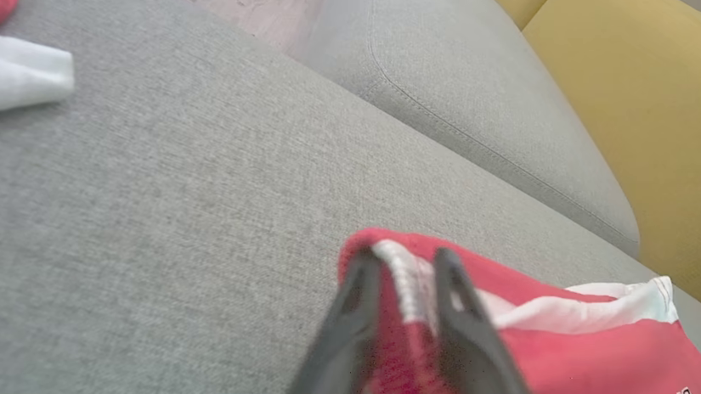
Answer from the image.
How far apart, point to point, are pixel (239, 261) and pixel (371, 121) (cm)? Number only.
16.3
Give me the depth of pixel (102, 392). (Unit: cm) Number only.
9.8
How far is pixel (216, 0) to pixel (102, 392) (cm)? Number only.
118.3
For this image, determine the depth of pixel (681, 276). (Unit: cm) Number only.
60.4
